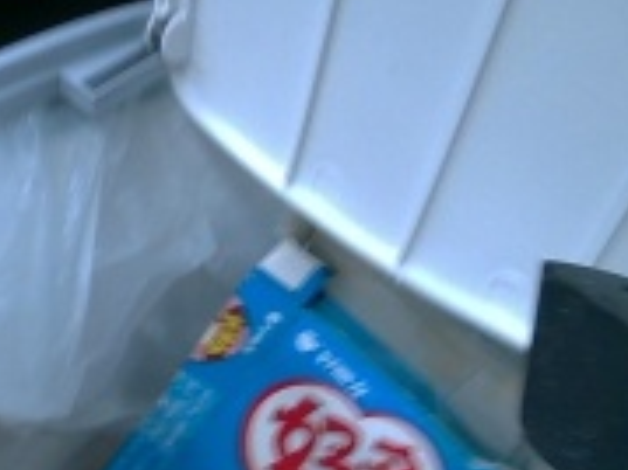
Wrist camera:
Question: How far does the camera sit from the raised lid at pixel (538, 57)? Answer in a sentence.
Answer: From the viewpoint of this photo, the raised lid at pixel (538, 57) is 0.138 meters away.

Question: how far between the raised lid at pixel (538, 57) and pixel (443, 289)
Answer in a sentence.
Answer: The raised lid at pixel (538, 57) and pixel (443, 289) are 0.052 meters apart.

Question: Tell me if pixel (121, 71) is nearer to the camera than 0.1 meters. (Y/N)
Answer: N.

Question: distance camera pixel (268, 261)
Answer in a sentence.
Answer: The range from the camera to pixel (268, 261) is 0.226 meters.

Question: How far from the camera would you say pixel (408, 356) is? Answer in a sentence.
Answer: Looking through the camera, pixel (408, 356) is about 0.226 meters away.

Question: Pixel (443, 289) or pixel (549, 117), farther from camera? Answer in a sentence.
Answer: Comparing pixel (549, 117) and pixel (443, 289), the more distant object is pixel (443, 289).

Question: Using depth, how far is pixel (549, 117) from pixel (299, 194)? Answer in a sentence.
Answer: The 3D distance between pixel (549, 117) and pixel (299, 194) comes to 0.060 meters.

Question: Give me the range from the camera to pixel (54, 180). Answer in a sentence.
Answer: From the viewpoint of this photo, pixel (54, 180) is 0.181 meters away.

